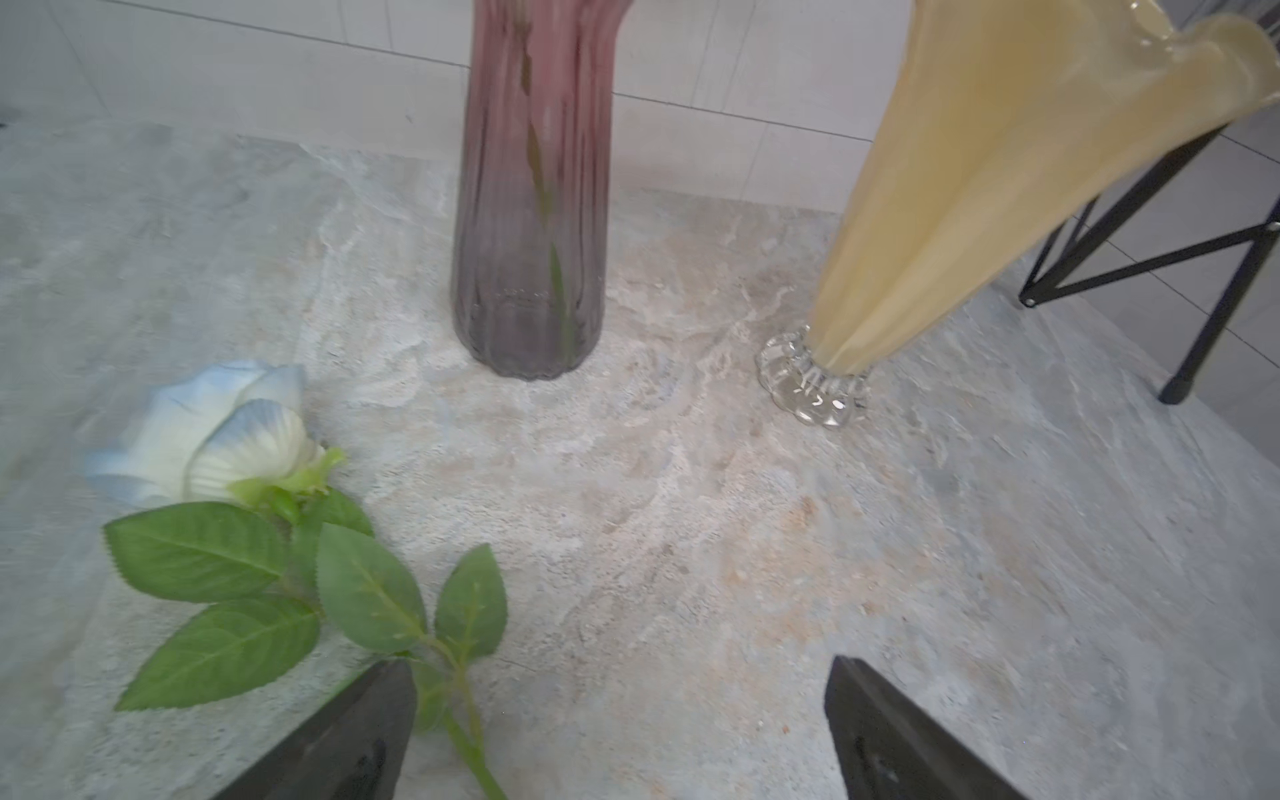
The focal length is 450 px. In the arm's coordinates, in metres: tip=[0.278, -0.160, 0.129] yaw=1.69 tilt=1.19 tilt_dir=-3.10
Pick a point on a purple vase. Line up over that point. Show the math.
Purple vase: at (530, 241)
Going straight down, the gripper lands at: (564, 747)
Offset right in the image ≈ -0.046 m
Offset up in the image ≈ 0.199 m
Image right, in the arm's axes = (cos(yaw), sin(yaw)) = (cos(1.69), sin(1.69)) = (-0.119, 0.993)
Image up, in the arm's axes = (-sin(yaw), cos(yaw)) = (-0.993, -0.119)
Move = offset right × image right + offset up × image up = -0.046 × (-0.119, 0.993) + 0.199 × (-0.993, -0.119) = (-0.192, -0.069) m
Target = tip + move = (0.278, -0.160) + (-0.192, -0.069) = (0.086, -0.229) m
Distance to move = √((-0.192)² + (-0.069)²) = 0.204 m
Lined up before moving (within 0.02 m)? 0.204 ≥ 0.02, so no
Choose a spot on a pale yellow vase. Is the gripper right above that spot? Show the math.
Pale yellow vase: at (971, 174)
Going straight down, the gripper lands at: (564, 747)
Offset right in the image ≈ 0.144 m
Offset up in the image ≈ 0.179 m
Image right, in the arm's axes = (cos(yaw), sin(yaw)) = (cos(1.69), sin(1.69)) = (-0.119, 0.993)
Image up, in the arm's axes = (-sin(yaw), cos(yaw)) = (-0.993, -0.119)
Move = offset right × image right + offset up × image up = 0.144 × (-0.119, 0.993) + 0.179 × (-0.993, -0.119) = (-0.195, 0.122) m
Target = tip + move = (0.278, -0.160) + (-0.195, 0.122) = (0.083, -0.038) m
Distance to move = √((-0.195)² + 0.122²) = 0.230 m
Lined up (within 0.02 m)? 0.230 ≥ 0.02, so no
